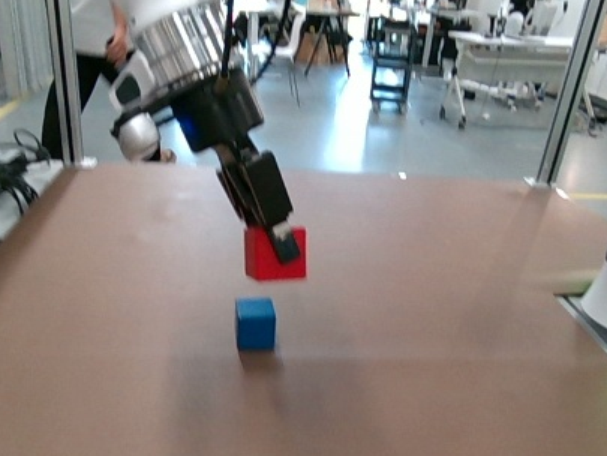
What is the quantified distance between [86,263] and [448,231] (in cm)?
71.1

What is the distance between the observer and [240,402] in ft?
2.19

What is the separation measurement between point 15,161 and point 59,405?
78.5 centimetres

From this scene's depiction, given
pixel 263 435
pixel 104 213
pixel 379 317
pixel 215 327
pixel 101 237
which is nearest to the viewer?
pixel 263 435

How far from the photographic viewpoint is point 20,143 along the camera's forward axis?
4.385ft

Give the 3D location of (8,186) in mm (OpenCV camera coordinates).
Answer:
(-590, -82, 1142)

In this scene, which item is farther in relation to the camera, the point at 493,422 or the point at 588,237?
the point at 588,237

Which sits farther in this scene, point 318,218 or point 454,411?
point 318,218

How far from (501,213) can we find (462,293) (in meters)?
0.44

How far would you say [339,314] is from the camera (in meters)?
0.87

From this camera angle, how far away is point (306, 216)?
1.23 metres

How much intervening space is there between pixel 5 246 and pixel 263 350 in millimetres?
529

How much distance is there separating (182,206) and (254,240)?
2.125 ft

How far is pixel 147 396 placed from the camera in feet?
2.17

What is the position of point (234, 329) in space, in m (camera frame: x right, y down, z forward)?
(-0.098, 0.143, 0.809)

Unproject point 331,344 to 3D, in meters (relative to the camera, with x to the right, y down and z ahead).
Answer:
(0.039, 0.162, 0.798)

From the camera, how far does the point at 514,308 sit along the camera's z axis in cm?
93.3

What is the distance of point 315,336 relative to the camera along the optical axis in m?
0.81

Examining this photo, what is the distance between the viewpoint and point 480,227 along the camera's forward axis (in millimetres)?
1251

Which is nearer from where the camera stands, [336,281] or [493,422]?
[493,422]

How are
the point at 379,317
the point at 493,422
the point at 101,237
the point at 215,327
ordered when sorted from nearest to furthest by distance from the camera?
the point at 493,422 → the point at 215,327 → the point at 379,317 → the point at 101,237

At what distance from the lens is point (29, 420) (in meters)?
0.61

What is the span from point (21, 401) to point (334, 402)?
1.191 feet
